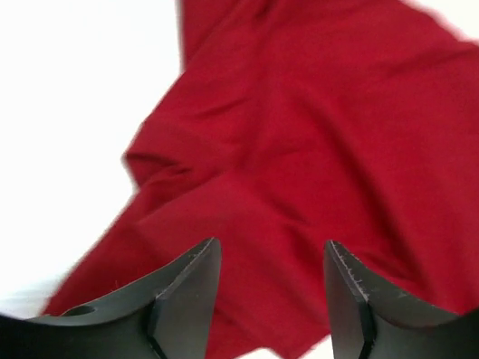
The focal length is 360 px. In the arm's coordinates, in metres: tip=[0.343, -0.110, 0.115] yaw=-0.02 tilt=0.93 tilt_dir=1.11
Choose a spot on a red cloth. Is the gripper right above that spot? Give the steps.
Red cloth: at (327, 114)
Going straight down, the gripper lands at: (205, 224)
Error right in the picture ≈ 0.098 m
Error up in the picture ≈ 0.079 m
Picture right, in the arm's axes = (cos(yaw), sin(yaw)) = (cos(-0.02), sin(-0.02)) = (1.000, -0.020)
Picture up, in the arm's axes = (-sin(yaw), cos(yaw)) = (0.020, 1.000)
Move = error right · picture right + error up · picture up = 0.098 · (1.000, -0.020) + 0.079 · (0.020, 1.000) = (0.100, 0.077) m
New position = tip + move = (0.343, -0.110) + (0.100, 0.077) = (0.443, -0.033) m
Distance to move = √(0.100² + 0.077²) = 0.126 m
Lined up (within 0.02 m)? 0.126 ≥ 0.02, so no
